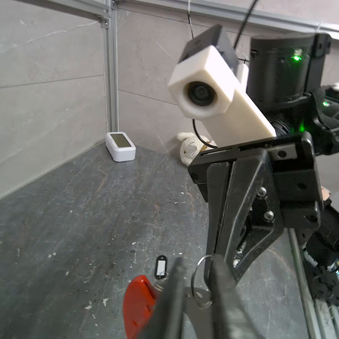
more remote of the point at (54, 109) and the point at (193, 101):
point at (54, 109)
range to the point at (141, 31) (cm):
65.5
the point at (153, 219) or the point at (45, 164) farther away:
point at (45, 164)
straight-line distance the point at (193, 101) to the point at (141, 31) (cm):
67.5
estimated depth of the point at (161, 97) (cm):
73.3
